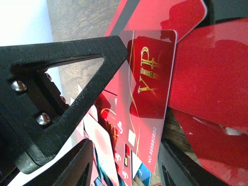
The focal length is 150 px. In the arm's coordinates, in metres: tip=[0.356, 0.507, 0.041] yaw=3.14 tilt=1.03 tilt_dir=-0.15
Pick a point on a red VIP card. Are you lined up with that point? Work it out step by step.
Red VIP card: at (151, 85)
Going straight down, the gripper lands at: (146, 139)
Error right in the image ~ 0.002 m
Error up in the image ~ 0.038 m
Image right, in the arm's axes = (cos(yaw), sin(yaw)) = (cos(3.14), sin(3.14)) = (-1.000, 0.002)
Image up, in the arm's axes = (-sin(yaw), cos(yaw)) = (-0.002, -1.000)
Move = error right * image right + error up * image up = 0.002 * (-1.000, 0.002) + 0.038 * (-0.002, -1.000) = (-0.002, -0.038) m
Target = tip + move = (0.356, 0.507) + (-0.002, -0.038) = (0.354, 0.469) m
Length of the move = sqrt((-0.002)**2 + (-0.038)**2) = 0.038 m
Lined up (within 0.02 m)? 0.038 >= 0.02, so no
